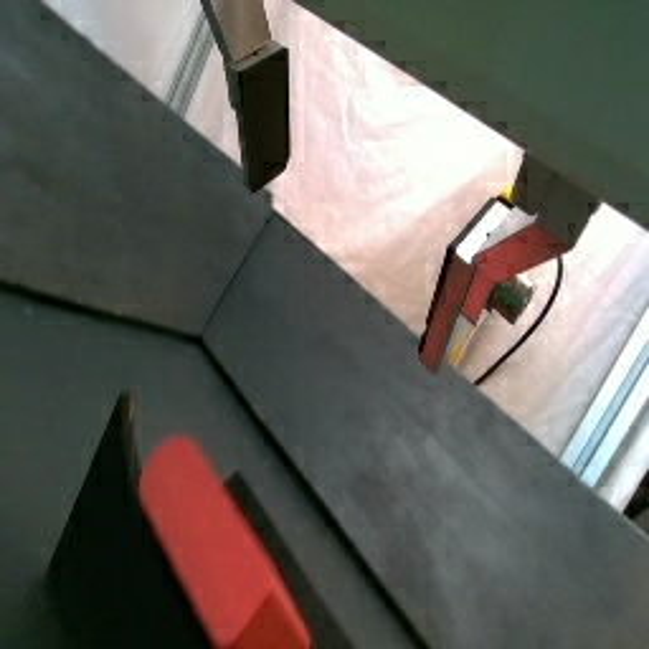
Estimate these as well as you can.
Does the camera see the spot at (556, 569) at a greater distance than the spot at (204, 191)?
No.

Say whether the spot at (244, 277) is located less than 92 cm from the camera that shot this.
Yes.

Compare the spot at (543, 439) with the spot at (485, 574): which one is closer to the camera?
spot at (485, 574)

